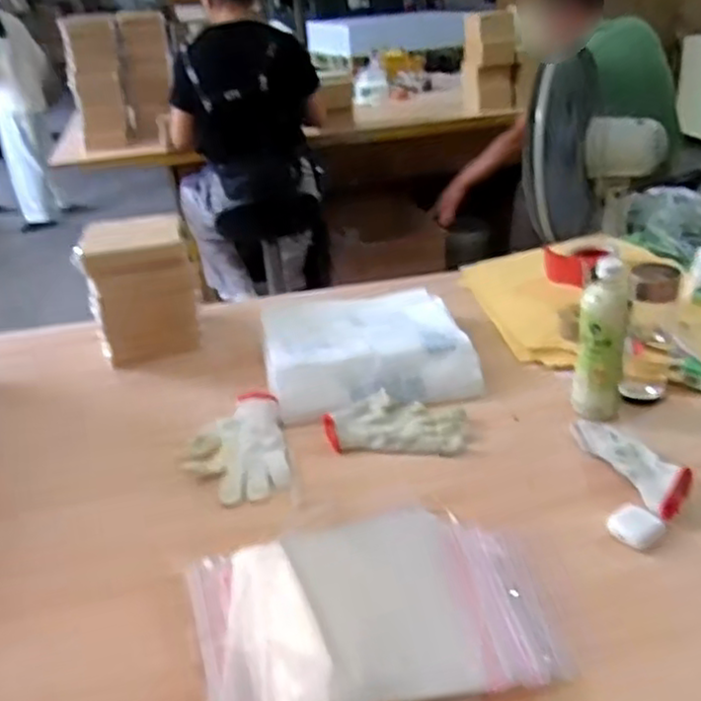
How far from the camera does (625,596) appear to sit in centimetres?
69.0

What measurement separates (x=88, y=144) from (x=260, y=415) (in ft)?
6.558

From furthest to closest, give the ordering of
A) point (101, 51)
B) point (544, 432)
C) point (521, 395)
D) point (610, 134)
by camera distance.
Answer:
point (101, 51), point (610, 134), point (521, 395), point (544, 432)

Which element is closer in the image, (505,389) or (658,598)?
(658,598)

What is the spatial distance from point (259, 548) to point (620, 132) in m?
1.167

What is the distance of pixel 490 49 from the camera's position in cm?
269.7

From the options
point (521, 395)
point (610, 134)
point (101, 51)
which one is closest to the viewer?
point (521, 395)

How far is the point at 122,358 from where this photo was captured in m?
1.166

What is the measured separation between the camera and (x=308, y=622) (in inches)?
26.90

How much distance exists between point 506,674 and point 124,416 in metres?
0.746

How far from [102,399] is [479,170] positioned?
1799 mm

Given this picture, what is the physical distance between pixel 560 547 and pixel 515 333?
19.54 inches

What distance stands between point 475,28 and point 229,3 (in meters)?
1.016

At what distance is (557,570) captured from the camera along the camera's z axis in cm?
71.9

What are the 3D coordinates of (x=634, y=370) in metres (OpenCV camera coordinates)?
(0.403, 0.029, 1.003)

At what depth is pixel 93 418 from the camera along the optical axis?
44.88 inches

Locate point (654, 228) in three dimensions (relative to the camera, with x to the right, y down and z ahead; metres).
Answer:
(0.587, -0.236, 1.365)

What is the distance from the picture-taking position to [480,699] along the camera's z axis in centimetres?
58.4

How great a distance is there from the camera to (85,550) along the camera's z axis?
0.797 m

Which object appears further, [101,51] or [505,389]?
[101,51]

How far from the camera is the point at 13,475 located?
1.071 meters

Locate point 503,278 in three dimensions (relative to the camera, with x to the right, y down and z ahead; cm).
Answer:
(28.7, -13.5, 132.8)
